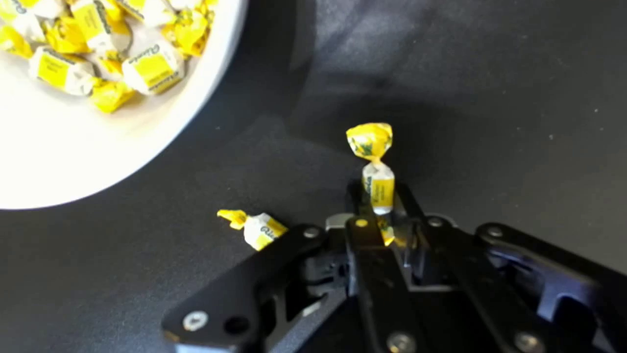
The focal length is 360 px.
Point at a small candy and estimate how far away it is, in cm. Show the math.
Pixel: (153, 70)
Opposite edges: (128, 84), (181, 55)
Apparent size = √((181 - 128)² + (84 - 55)²) = 60 px
Physical size ≈ 2.5 cm
Depth = focal length · physical size / apparent size = 360 · 2.5 / 60 = 15.0 cm
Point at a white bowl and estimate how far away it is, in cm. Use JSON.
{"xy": [72, 148], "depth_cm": 14.7}
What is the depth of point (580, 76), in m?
0.156
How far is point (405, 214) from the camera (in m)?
0.139
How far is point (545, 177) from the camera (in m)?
0.168
